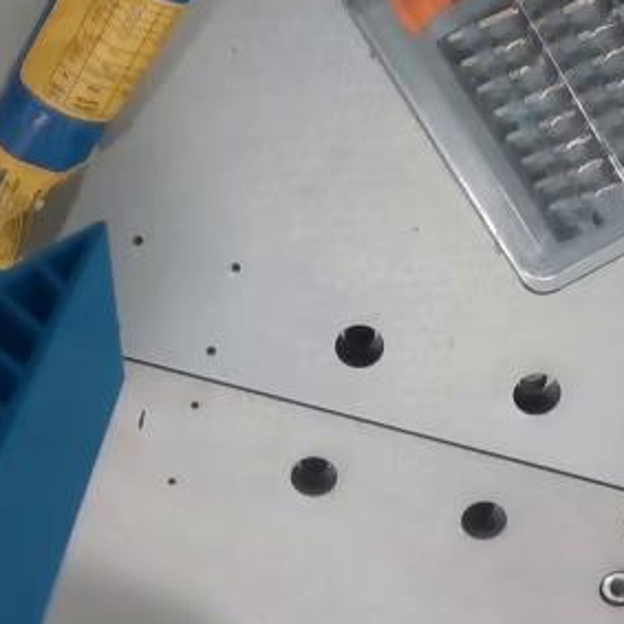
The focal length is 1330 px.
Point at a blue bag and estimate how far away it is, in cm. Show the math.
Pixel: (80, 65)
Edges: (26, 42), (125, 103)
Apparent span = sqrt((125 - 26)^2 + (103 - 42)^2) = 116 px
Real span ≈ 3.6 cm
Distance from the camera = focal length * real span / apparent span = 1330 * 3.6 / 116 = 41.3 cm
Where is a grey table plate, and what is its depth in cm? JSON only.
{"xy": [340, 203], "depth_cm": 47.5}
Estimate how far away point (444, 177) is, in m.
0.470
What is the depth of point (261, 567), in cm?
54.9
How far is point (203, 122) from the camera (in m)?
0.461
